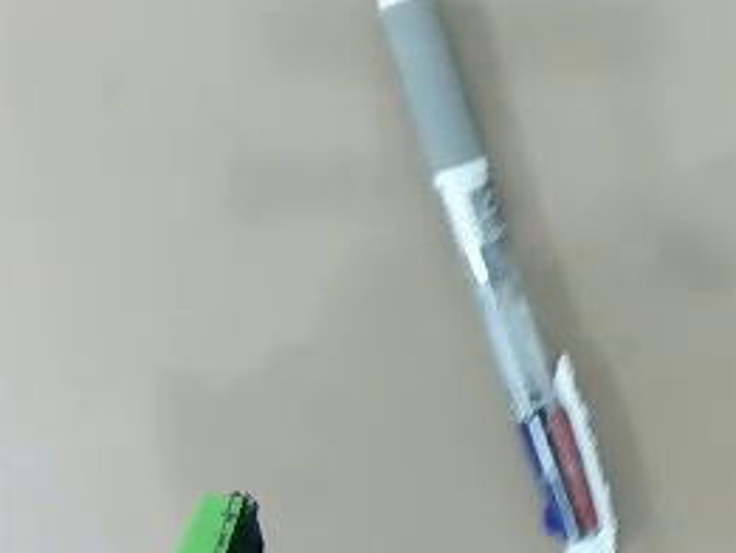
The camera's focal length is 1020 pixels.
Input: Checking: how far is the spot at <568, 100> from my camera right now?
Output: 20.3 cm
Input: How long would a straight line from the spot at <238, 325> to the spot at <376, 438> be?
Output: 4.1 cm
Input: How far off is the spot at <444, 444> from the spot at <511, 512>?
Output: 2.2 cm
Input: How far off is the spot at <511, 176> from the spot at <686, 173>?
Output: 3.6 cm
Input: From where this photo was taken, how far away is the spot at <511, 176>?
Output: 21.0 cm
